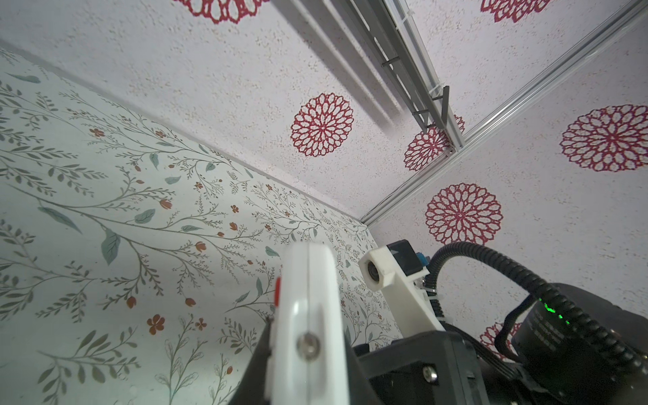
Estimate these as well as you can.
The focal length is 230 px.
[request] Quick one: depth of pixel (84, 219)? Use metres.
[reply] 0.238 m
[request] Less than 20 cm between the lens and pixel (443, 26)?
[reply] no
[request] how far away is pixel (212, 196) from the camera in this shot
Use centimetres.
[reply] 39.2 cm
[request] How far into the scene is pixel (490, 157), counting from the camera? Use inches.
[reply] 28.2 in
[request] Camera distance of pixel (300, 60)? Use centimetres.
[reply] 45.9 cm
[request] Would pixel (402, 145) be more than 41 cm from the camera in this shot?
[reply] yes
